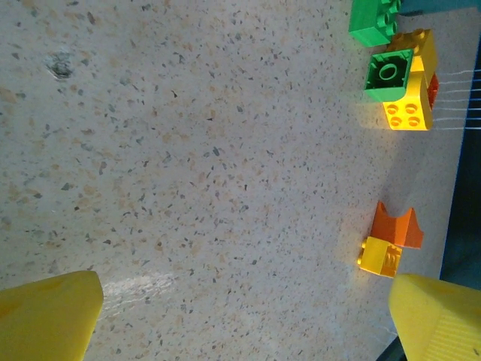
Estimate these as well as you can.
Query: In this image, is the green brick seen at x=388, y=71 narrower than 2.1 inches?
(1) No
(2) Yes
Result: 2
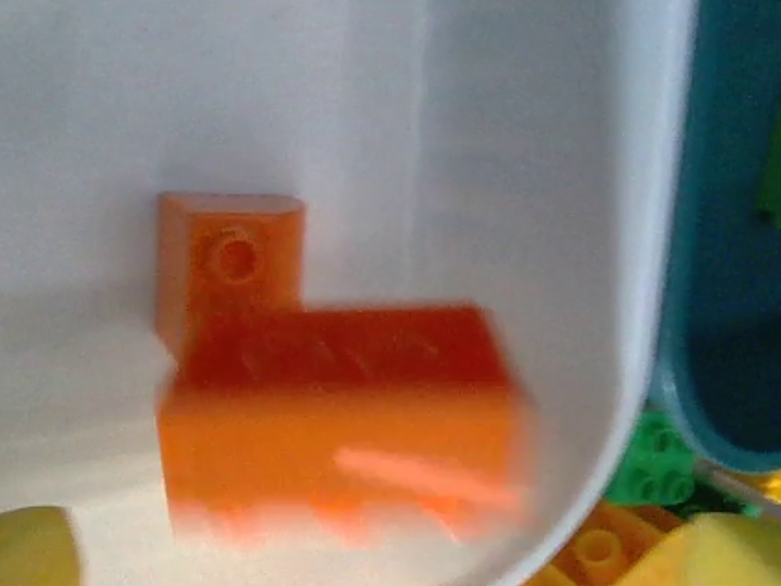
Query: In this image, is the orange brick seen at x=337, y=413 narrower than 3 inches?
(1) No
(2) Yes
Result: 2
